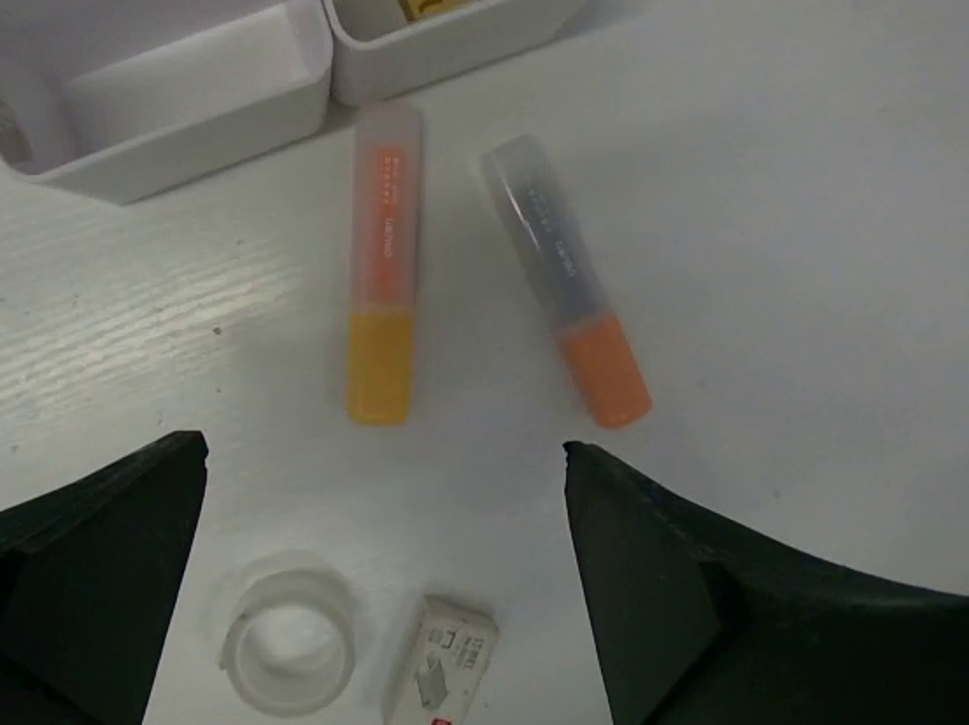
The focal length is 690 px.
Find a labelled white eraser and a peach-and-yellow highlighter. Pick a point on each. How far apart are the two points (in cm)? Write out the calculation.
Labelled white eraser: at (456, 638), depth ≈ 27.0 cm
Peach-and-yellow highlighter: at (386, 144), depth ≈ 24.7 cm
Difference across the image ≈ 18.8 cm
Depth difference = 27.0 - 24.7 = 2.3 cm
Total distance = √(difference across the image² + depth difference²) = √(18.8² + 2.3²) = 18.9 cm
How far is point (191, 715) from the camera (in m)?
0.276
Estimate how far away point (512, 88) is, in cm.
26.1
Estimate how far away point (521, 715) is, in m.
0.295
